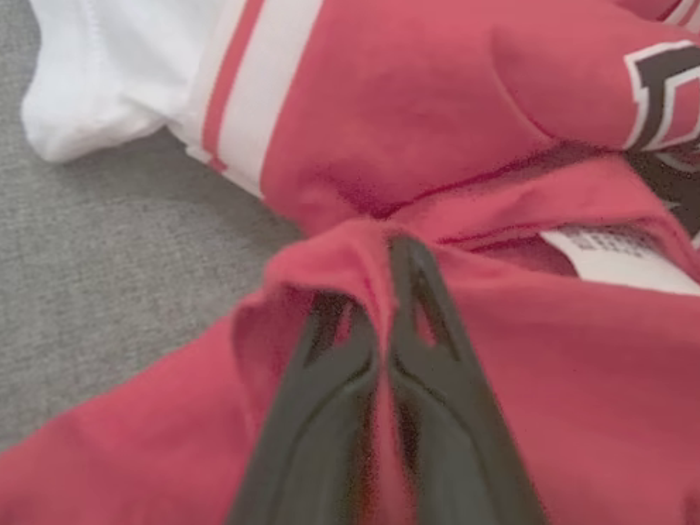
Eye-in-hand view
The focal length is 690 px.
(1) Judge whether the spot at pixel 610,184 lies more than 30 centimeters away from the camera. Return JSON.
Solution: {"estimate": false}
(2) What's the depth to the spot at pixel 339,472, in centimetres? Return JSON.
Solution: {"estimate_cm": 7.0}
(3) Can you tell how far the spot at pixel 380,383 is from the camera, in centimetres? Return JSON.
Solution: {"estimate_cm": 8.1}
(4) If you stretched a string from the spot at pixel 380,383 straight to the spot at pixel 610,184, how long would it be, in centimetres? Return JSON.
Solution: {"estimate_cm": 7.7}
